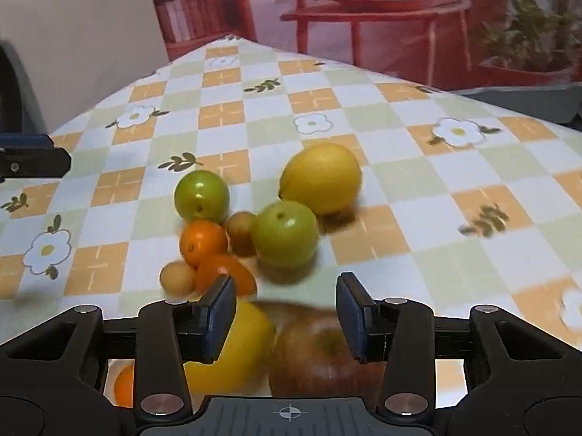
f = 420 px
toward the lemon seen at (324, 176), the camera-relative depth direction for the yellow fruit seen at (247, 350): farther
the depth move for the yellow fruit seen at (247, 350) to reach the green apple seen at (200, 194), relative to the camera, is farther
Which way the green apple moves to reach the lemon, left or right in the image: right.
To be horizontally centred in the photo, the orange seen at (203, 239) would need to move right.
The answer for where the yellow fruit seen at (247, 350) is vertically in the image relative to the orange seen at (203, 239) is down.
